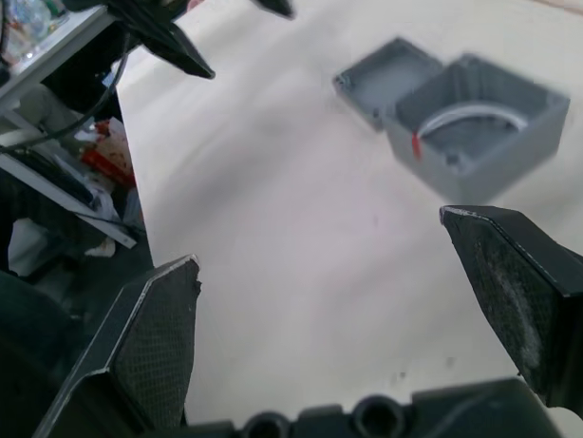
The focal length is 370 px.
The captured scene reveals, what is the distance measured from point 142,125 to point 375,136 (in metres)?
0.273

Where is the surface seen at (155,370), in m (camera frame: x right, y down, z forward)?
(-0.026, 0.029, 0.072)

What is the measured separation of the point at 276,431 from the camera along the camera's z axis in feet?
0.189

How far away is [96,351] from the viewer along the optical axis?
0.064 metres

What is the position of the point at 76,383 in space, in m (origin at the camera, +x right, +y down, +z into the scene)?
(-0.035, 0.027, 0.060)

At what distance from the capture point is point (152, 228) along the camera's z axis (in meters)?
0.319

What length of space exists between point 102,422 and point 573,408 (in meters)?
0.081

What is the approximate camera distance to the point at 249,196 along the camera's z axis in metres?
0.302

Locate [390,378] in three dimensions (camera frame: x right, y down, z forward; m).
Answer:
(0.051, 0.082, 0.190)

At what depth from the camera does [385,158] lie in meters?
0.278

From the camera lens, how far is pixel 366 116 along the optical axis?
304 mm

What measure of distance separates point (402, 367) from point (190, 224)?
0.637ft

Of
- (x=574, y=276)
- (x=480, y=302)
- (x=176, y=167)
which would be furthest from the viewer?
(x=176, y=167)

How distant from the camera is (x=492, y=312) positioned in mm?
83

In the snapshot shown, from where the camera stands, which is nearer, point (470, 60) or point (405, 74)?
point (470, 60)

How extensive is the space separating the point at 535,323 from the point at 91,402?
78 millimetres

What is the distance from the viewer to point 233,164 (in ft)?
1.090

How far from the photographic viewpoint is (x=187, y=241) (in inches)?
11.64

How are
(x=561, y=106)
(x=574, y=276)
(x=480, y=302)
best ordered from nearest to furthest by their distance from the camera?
1. (x=574, y=276)
2. (x=480, y=302)
3. (x=561, y=106)

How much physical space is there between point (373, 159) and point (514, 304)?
21.8cm

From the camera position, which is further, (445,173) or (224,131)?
(224,131)

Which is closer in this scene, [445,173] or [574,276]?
[574,276]

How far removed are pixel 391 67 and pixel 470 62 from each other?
9.2cm
